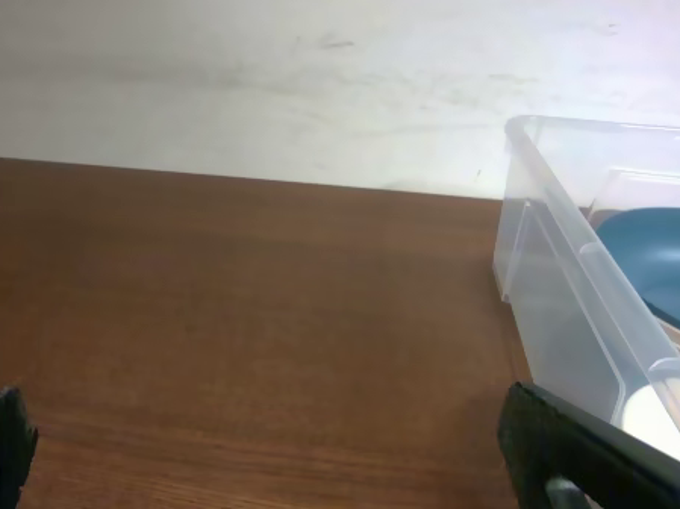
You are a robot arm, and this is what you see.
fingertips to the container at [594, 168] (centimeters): 44.4
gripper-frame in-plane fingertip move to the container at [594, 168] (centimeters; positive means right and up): [28.1, -6.1]
